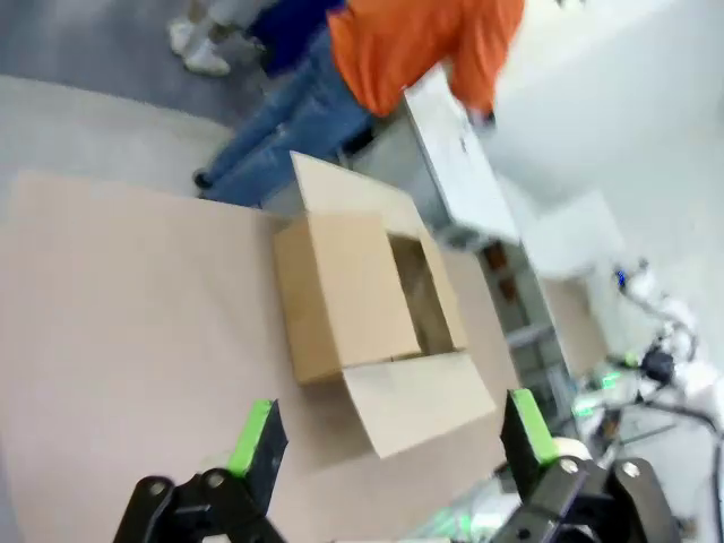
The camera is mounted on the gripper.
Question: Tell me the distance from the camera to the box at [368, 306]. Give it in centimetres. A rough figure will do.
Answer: 58 centimeters.

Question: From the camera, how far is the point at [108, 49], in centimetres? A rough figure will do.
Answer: 157 centimeters.

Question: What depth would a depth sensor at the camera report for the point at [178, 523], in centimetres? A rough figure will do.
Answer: 8 centimeters.

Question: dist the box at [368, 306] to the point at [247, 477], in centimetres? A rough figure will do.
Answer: 49 centimeters.

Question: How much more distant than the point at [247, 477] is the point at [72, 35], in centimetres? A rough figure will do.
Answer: 133 centimeters.

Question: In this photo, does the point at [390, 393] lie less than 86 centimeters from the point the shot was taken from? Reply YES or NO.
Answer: YES.

